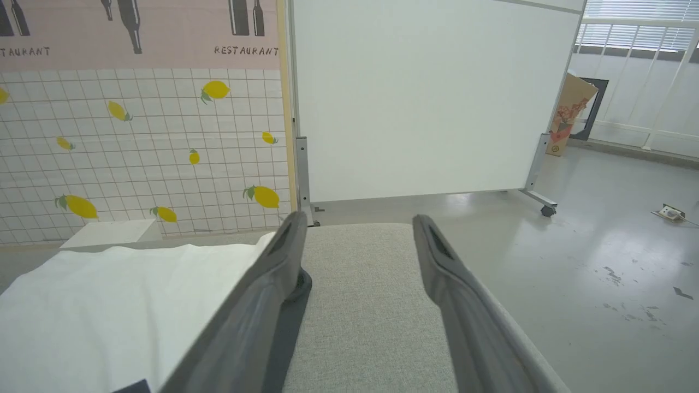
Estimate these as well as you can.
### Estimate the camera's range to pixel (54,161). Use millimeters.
I'd estimate 777 mm.

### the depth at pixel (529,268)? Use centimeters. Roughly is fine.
Looks like 94 cm.

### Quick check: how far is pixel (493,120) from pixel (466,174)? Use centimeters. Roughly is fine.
About 26 cm apart.

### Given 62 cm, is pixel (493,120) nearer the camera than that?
No

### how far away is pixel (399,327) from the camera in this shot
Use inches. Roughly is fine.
12 in or so.

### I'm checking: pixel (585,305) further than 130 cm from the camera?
No

